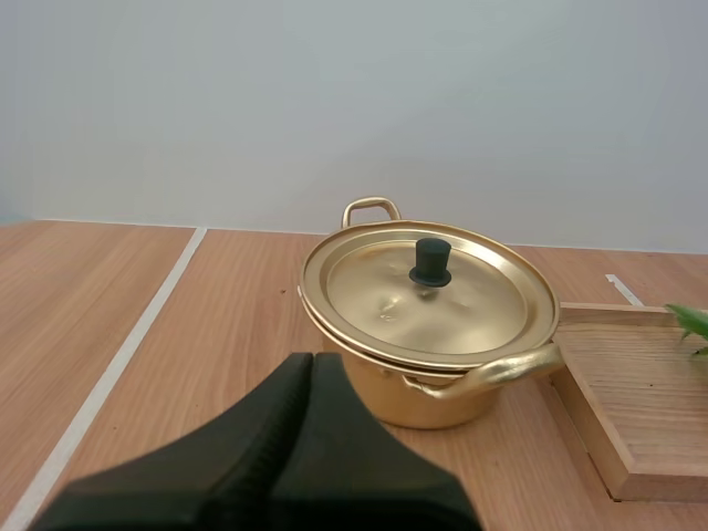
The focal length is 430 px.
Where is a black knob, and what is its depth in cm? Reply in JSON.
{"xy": [431, 261], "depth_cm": 27.3}
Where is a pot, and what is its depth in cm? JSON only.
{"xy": [427, 333], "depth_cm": 24.6}
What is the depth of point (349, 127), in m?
0.433
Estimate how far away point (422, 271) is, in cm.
27.9
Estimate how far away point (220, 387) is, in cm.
29.2
